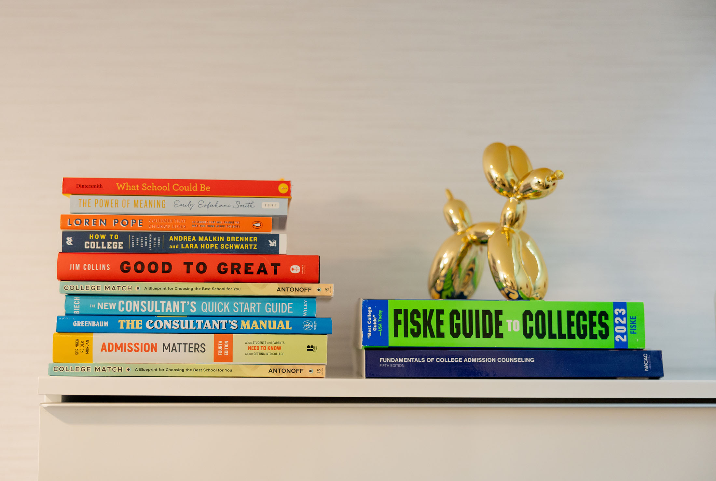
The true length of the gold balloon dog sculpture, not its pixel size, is 15.3 cm.
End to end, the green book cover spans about 25.1 cm.
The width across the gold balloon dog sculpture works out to 10.9 cm.
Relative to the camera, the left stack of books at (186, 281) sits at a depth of 66.5 cm.
